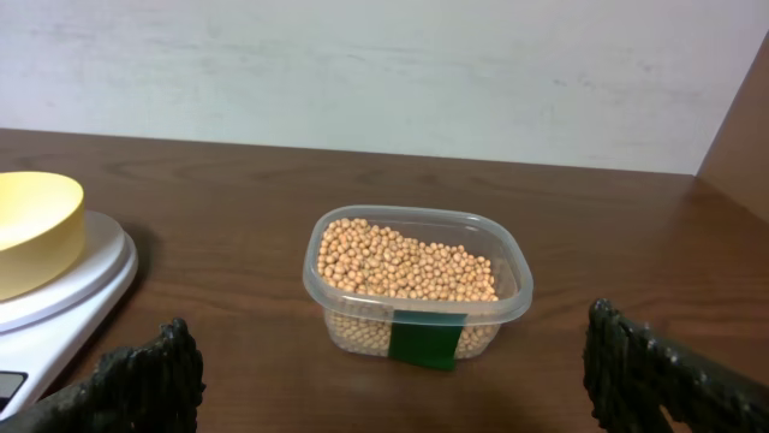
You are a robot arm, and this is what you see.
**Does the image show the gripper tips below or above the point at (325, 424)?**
above

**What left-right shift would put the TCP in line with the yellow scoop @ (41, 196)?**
left: 27.4 cm

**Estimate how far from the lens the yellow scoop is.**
31.0 cm

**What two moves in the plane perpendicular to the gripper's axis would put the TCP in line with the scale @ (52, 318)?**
left: 22.9 cm; down: 10.5 cm

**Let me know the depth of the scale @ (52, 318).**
26.8 cm

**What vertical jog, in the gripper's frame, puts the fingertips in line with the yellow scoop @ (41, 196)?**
down: 4.4 cm

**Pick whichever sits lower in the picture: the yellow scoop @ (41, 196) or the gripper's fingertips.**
the gripper's fingertips

